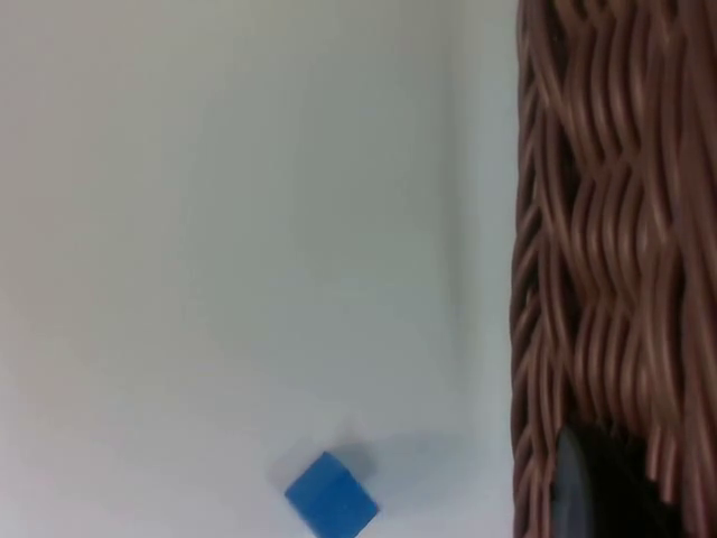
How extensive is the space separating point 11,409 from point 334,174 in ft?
0.588

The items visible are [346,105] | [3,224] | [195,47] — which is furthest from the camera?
[346,105]

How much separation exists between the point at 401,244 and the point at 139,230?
5.09 inches

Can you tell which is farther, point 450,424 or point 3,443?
point 450,424

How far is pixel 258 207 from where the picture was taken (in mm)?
330

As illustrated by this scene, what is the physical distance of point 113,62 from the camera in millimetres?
306

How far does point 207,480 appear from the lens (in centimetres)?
32.3

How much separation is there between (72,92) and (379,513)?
24.8 centimetres

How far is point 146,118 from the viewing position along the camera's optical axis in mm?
311

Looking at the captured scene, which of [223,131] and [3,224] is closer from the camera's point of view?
[3,224]

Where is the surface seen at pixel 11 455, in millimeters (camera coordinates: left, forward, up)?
(149, 294, -74)

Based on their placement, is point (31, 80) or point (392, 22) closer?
point (31, 80)

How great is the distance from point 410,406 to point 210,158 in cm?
16.1

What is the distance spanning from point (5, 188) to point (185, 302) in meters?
0.088

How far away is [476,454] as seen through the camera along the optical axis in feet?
1.229

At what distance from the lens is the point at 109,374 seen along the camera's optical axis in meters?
0.307

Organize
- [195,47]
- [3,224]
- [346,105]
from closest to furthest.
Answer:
1. [3,224]
2. [195,47]
3. [346,105]

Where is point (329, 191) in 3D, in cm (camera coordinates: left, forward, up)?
(1.6, 34.3, 4.5)

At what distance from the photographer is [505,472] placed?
1.250 ft

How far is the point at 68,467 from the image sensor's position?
11.88 inches

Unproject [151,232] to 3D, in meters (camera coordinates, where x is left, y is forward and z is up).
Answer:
(0.096, 0.313, 0.022)

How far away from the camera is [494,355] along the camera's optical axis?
376 millimetres

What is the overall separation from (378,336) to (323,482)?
3.02 inches
